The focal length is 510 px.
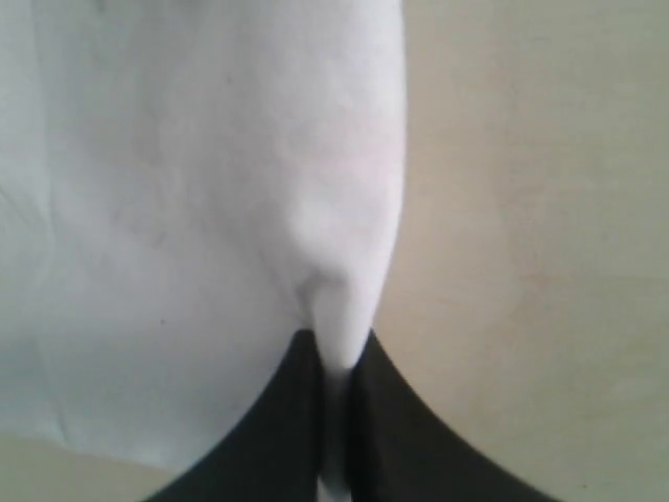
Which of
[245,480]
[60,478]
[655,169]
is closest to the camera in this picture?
[245,480]

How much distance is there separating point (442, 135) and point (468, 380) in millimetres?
73

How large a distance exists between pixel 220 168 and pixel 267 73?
33mm

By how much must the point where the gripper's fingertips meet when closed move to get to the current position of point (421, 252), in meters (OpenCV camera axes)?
(0.028, -0.025, 0.036)

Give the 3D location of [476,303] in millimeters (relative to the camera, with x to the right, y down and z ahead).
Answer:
(42, 22, 152)

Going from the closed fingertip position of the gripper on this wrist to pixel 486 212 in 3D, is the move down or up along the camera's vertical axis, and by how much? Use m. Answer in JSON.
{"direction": "up", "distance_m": 0.037}

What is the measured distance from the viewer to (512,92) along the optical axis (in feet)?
0.470

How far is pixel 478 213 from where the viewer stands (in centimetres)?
15.0

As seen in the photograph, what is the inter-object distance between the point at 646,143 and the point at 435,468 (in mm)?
109

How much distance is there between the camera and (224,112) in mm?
159

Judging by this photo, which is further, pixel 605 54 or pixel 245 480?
pixel 605 54

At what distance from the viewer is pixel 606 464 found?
144 millimetres

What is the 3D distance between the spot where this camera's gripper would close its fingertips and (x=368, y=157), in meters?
0.063

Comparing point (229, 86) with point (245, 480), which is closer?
point (245, 480)

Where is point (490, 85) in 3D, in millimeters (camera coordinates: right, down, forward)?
(44, -40, 145)

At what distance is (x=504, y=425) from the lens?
0.503 ft

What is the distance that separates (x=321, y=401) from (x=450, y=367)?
0.244 ft

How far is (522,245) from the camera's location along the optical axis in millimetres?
146

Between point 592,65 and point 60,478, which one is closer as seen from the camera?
point 592,65

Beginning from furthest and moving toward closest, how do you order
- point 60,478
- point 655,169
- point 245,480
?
point 60,478 → point 655,169 → point 245,480

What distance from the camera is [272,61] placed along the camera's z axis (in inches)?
5.99

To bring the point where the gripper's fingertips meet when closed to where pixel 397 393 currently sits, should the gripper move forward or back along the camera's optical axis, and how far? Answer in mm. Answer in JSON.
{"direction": "back", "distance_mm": 34}

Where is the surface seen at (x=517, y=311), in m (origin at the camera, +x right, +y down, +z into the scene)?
(0.053, 0.024, 0.149)

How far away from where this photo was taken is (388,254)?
159 mm

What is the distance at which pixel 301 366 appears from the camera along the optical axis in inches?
3.77

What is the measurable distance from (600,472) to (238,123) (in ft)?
0.474

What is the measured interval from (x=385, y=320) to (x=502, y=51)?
8.6 centimetres
